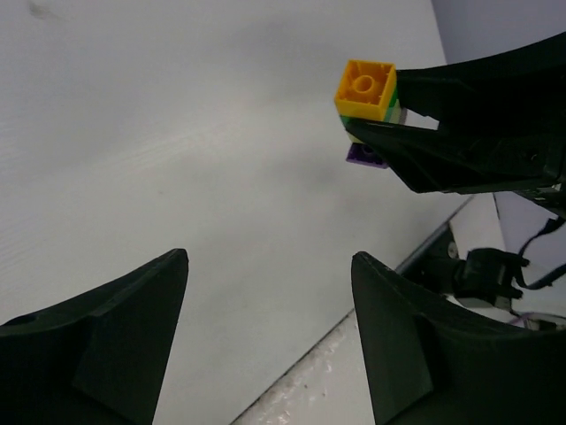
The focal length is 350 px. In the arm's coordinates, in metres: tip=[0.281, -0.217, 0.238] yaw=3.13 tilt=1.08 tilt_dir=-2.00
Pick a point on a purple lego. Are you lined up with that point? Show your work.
Purple lego: at (360, 154)
Where the gripper would land, going straight down: (134, 246)
Offset right in the image ≈ 0.129 m
Offset up in the image ≈ 0.076 m
Image right, in the arm's axes = (cos(yaw), sin(yaw)) = (cos(3.13), sin(3.13)) = (-1.000, 0.012)
Image up, in the arm's axes = (-sin(yaw), cos(yaw)) = (-0.012, -1.000)
Move = offset right * image right + offset up * image up = 0.129 * (-1.000, 0.012) + 0.076 * (-0.012, -1.000) = (-0.130, -0.074) m
Goal = tip + move = (0.281, -0.217) + (-0.130, -0.074) = (0.151, -0.291) m
Distance to move = sqrt((-0.130)^2 + (-0.074)^2) = 0.150 m
Lined up (within 0.02 m)? 0.150 >= 0.02, so no
